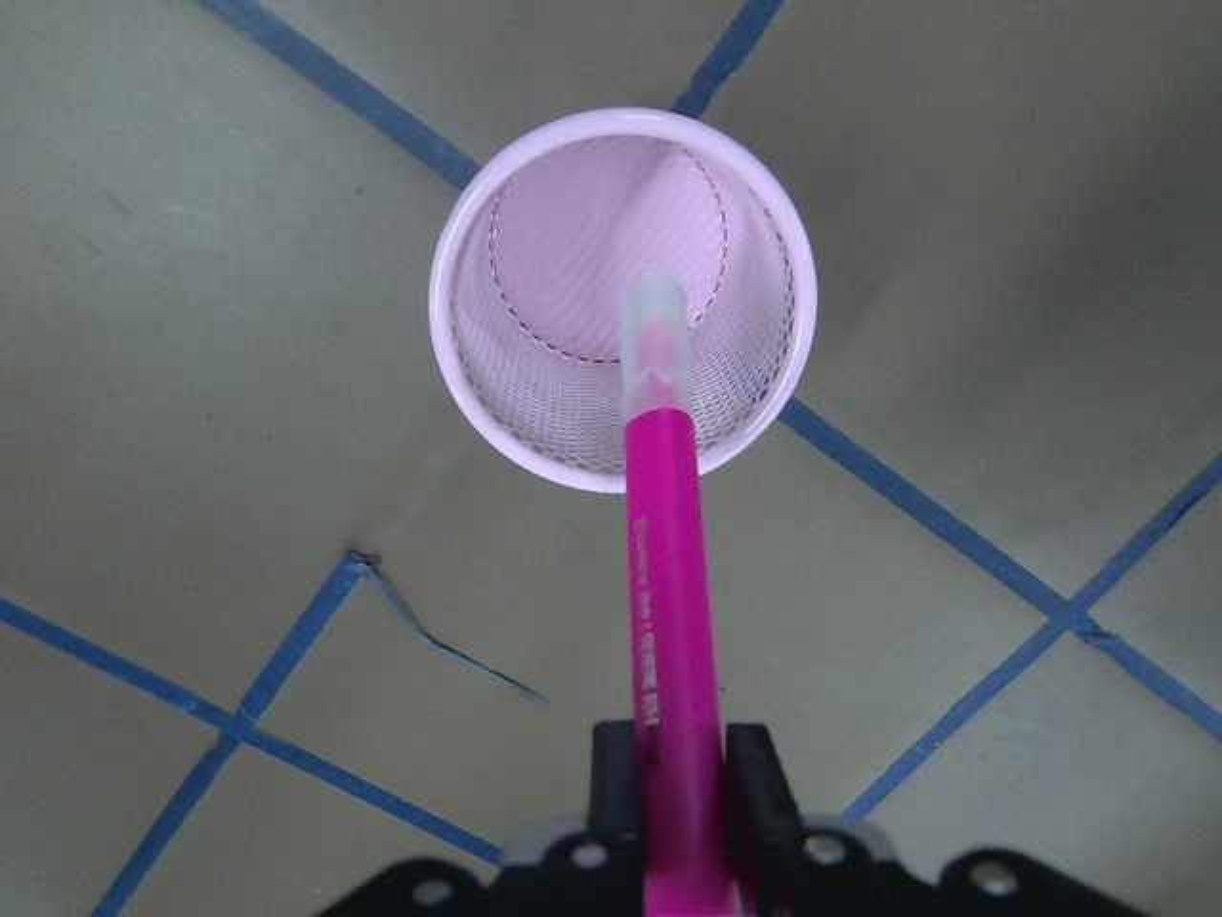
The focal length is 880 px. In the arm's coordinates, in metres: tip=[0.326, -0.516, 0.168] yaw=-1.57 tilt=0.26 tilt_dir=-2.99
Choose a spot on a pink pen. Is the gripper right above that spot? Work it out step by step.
Pink pen: pixel (690, 879)
Where the gripper would land: (682, 784)
Error right in the picture ≈ -0.002 m
Error up in the picture ≈ 0.002 m
Picture right, in the arm's axes = (cos(yaw), sin(yaw)) = (cos(-1.57), sin(-1.57)) = (0.001, -1.000)
Picture up, in the arm's axes = (-sin(yaw), cos(yaw)) = (1.000, 0.001)
Move = error right × picture right + error up × picture up = -0.002 × (0.001, -1.000) + 0.002 × (1.000, 0.001) = (0.002, 0.002) m
New position = tip + move = (0.326, -0.516) + (0.002, 0.002) = (0.328, -0.514) m
Length of the move = √(0.002² + 0.002²) = 0.003 m
Lined up (within 0.02 m)? 0.003 < 0.02, so yes
